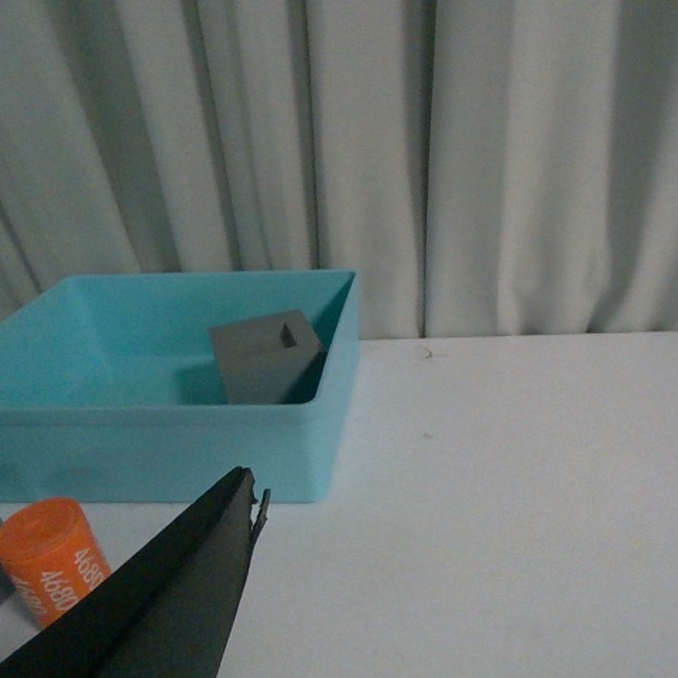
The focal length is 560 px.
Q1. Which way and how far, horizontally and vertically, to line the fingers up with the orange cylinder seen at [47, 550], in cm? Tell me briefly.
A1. About 21.8 cm to the left and 19.1 cm down.

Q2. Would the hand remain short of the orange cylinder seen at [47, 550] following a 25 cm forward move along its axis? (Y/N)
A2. N.

